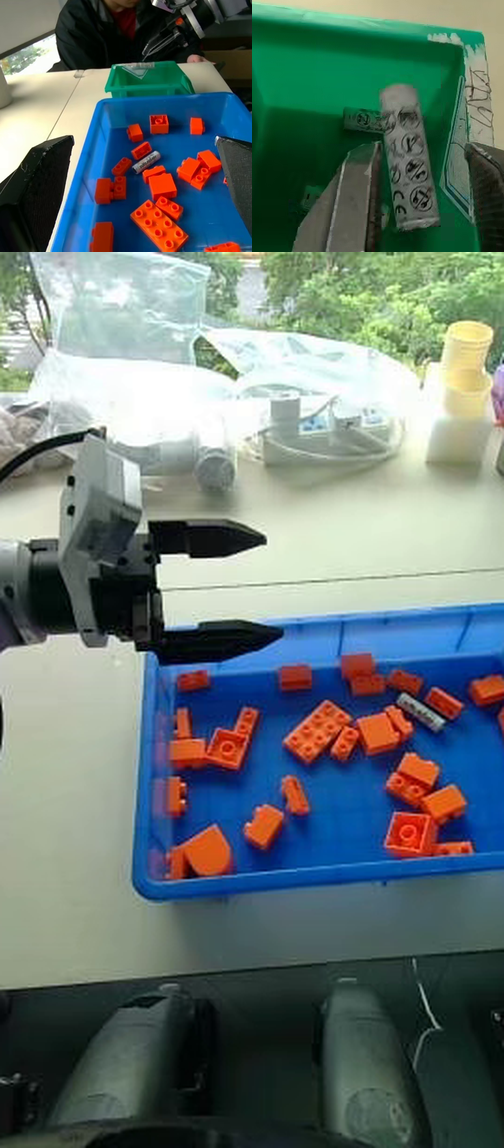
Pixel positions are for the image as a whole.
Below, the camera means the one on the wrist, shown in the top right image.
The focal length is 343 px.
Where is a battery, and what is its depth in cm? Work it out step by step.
Location: (408, 159)
Endpoints: (398, 84), (418, 227)
Apparent size = sqrt((418 - 398)^2 + (227 - 84)^2) = 144 px
Actual size: about 5.8 cm
Distance from the camera = focal length * actual size / apparent size = 343 * 5.8 / 144 = 13.8 cm
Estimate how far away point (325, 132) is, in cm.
20.5
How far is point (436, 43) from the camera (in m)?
0.16
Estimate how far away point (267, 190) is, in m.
0.19
